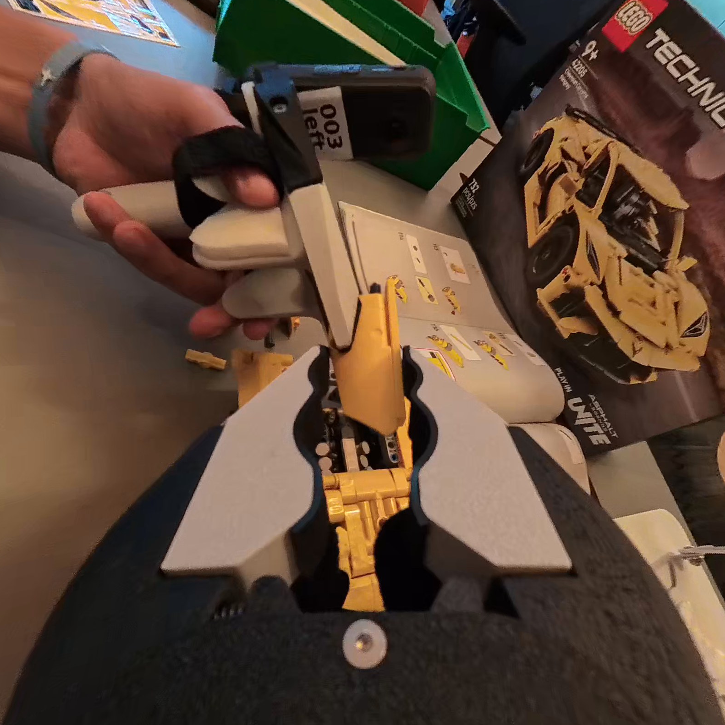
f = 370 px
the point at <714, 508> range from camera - 1815 millimeters
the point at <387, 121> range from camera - 225 millimeters
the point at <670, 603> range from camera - 53 millimeters
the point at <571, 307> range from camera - 398 millimeters
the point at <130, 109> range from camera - 187 millimeters
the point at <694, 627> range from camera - 320 millimeters
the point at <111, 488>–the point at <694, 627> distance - 497 millimeters
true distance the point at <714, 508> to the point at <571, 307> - 2299 millimeters
